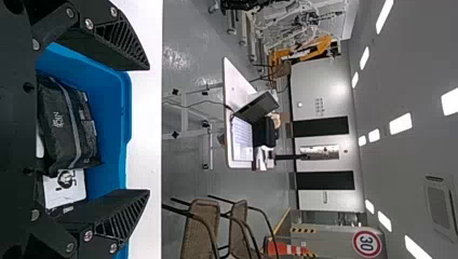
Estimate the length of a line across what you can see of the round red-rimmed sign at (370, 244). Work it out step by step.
Real span ≈ 45.4 cm
Edge pixels: (353, 244), (381, 244)
Apparent span = 381 - 353 = 28 px
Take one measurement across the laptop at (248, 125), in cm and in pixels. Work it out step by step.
Real span ≈ 38.6 cm
Edge pixels: (234, 157), (265, 91)
Apparent span = sqrt((265 - 234)^2 + (157 - 91)^2) = 73 px
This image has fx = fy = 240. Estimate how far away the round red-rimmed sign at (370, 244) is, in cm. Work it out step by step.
Depth = focal length * real span / apparent span = 240 * 45.4 / 28 = 389.1 cm
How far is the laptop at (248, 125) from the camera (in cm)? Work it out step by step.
Depth = focal length * real span / apparent span = 240 * 38.6 / 73 = 126.9 cm
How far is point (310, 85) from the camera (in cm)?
843.6
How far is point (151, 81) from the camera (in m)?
0.574
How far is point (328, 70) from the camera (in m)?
8.245
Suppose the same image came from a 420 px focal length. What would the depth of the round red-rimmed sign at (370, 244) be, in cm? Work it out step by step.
Depth = focal length * real span / apparent span = 420 * 45.4 / 28 = 681.0 cm
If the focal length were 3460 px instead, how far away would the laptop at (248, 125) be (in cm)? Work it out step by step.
Depth = focal length * real span / apparent span = 3460 * 38.6 / 73 = 1829.5 cm
